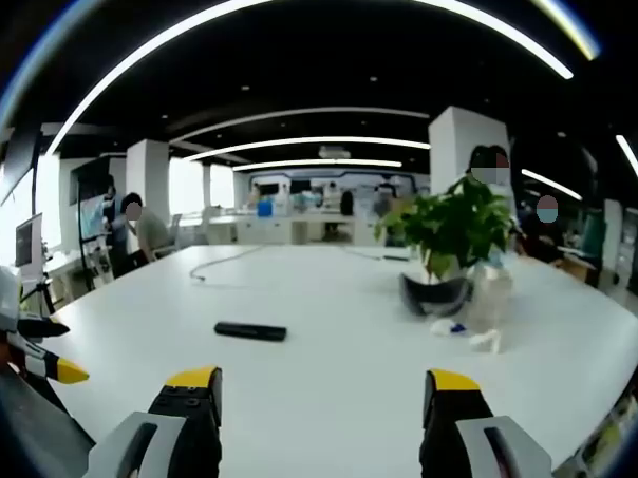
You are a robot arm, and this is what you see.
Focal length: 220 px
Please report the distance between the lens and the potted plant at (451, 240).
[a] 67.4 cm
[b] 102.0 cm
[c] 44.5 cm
c

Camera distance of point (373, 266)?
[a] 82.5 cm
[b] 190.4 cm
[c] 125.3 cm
a

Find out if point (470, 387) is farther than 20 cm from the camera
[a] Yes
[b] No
b

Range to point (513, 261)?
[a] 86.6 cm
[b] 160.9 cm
a

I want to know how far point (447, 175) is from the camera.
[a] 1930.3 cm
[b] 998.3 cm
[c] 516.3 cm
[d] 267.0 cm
d

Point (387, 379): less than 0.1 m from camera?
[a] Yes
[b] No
b

